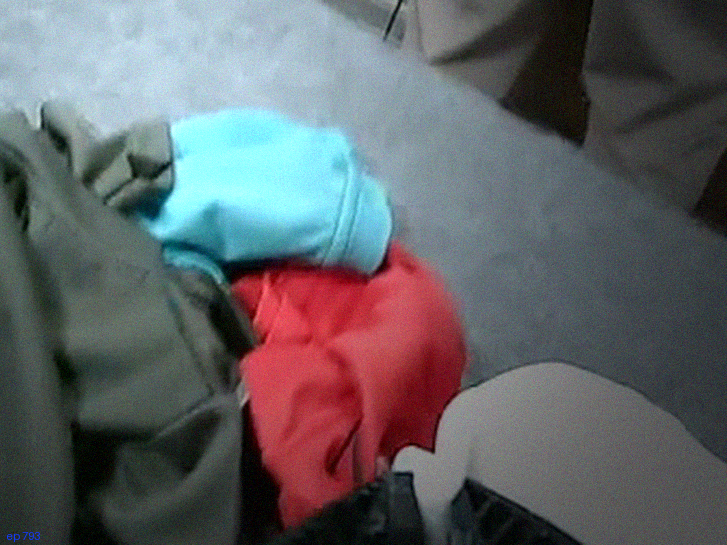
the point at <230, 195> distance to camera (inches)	18.0
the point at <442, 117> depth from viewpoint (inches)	23.2
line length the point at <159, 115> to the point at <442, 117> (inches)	6.3
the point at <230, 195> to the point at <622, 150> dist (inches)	20.1
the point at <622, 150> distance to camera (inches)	34.3
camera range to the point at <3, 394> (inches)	15.9
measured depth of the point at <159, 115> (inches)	22.0
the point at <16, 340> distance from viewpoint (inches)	15.9
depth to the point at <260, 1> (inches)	25.0
